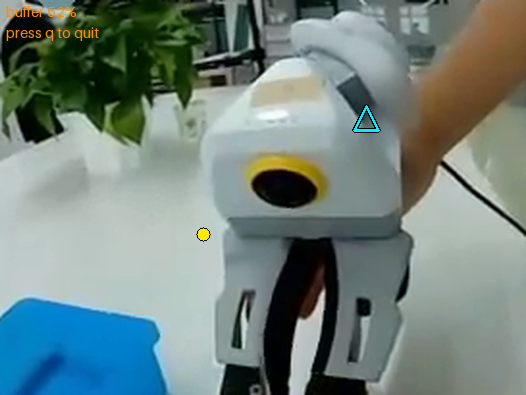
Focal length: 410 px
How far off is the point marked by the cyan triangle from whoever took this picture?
5.5 inches.
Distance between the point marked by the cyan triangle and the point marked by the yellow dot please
12.6 inches.
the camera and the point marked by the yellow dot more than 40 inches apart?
No.
